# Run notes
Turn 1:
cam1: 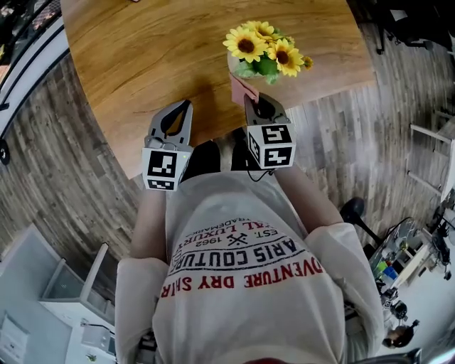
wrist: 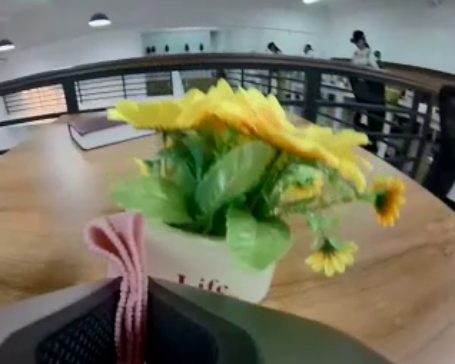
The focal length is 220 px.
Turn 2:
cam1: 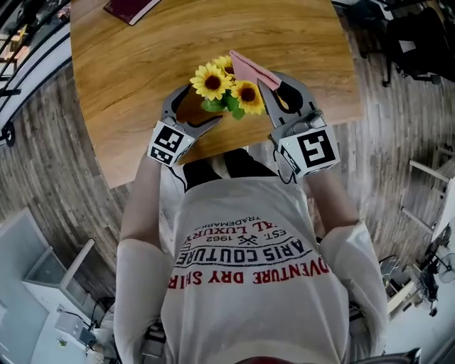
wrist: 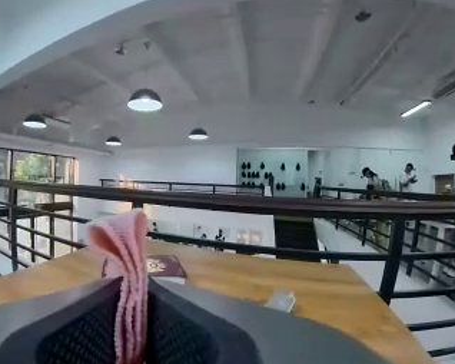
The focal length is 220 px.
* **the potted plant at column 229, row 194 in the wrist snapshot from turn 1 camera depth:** 14 centimetres
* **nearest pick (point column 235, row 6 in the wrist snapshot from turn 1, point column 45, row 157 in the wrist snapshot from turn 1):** point column 45, row 157 in the wrist snapshot from turn 1
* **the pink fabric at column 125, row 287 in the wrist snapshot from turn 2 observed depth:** 8 centimetres
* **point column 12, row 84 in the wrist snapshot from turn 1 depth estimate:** 66 centimetres
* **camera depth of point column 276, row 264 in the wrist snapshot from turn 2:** 83 centimetres
